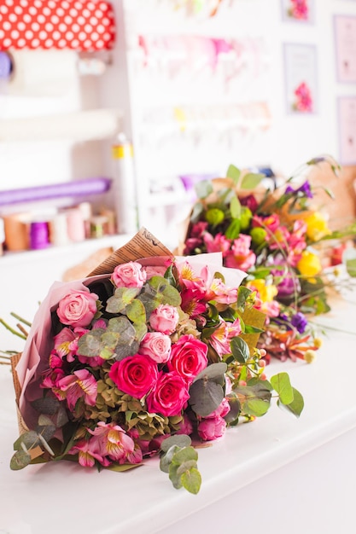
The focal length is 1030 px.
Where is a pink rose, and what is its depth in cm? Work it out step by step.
Pixel: (188, 357)
Edges: (186, 381), (192, 335)
Apparent span = sqrt((192 - 186)**2 + (381 - 335)**2) = 46 px
Actual span ~ 6.0 cm
Distance = focal length * actual span / apparent span = 1030 * 6.0 / 46 = 134.3 cm
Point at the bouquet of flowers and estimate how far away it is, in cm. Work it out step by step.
Pixel: (143, 366)
Edges: (20, 409), (264, 320)
Apparent span = sqrt((264 - 20)**2 + (409 - 320)**2) = 260 px
Actual span ~ 33.8 cm
Distance = focal length * actual span / apparent span = 1030 * 33.8 / 260 = 133.9 cm
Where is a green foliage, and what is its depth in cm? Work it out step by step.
Pixel: (181, 463)
Edges: (170, 437), (194, 494)
Apparent span = sqrt((194 - 170)**2 + (494 - 437)**2) = 62 px
Actual span ~ 7.7 cm
Distance = focal length * actual span / apparent span = 1030 * 7.7 / 62 = 127.9 cm
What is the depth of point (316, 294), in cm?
195.1
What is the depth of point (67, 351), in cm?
132.1
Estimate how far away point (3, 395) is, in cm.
161.0
